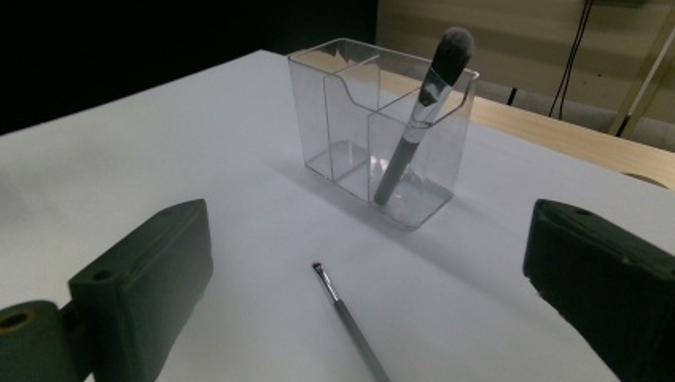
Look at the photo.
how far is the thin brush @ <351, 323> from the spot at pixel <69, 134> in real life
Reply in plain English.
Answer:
The direct distance between the spot at pixel <69, 134> and the thin brush @ <351, 323> works out to 40.5 centimeters.
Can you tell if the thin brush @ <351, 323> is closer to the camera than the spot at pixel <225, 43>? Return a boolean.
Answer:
true
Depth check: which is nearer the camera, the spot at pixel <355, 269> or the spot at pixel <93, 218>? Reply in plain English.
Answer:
In the depth comparison of the spot at pixel <355, 269> and the spot at pixel <93, 218>, the closer one is the spot at pixel <355, 269>.
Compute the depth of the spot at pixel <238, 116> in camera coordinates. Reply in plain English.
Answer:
Seen from the camera, the spot at pixel <238, 116> lies at a depth of 40.6 centimeters.
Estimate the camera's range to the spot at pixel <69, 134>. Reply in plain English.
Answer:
The camera is separated from the spot at pixel <69, 134> by 40.0 centimeters.
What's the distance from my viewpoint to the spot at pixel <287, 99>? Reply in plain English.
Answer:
In this image, the depth of the spot at pixel <287, 99> is roughly 43.2 centimeters.
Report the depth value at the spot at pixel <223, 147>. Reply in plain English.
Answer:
The spot at pixel <223, 147> sits 35.7 centimeters from the camera.
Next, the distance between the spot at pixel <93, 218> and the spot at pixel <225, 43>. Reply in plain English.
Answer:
As the crow flies, the spot at pixel <93, 218> to the spot at pixel <225, 43> is 71.6 centimeters.
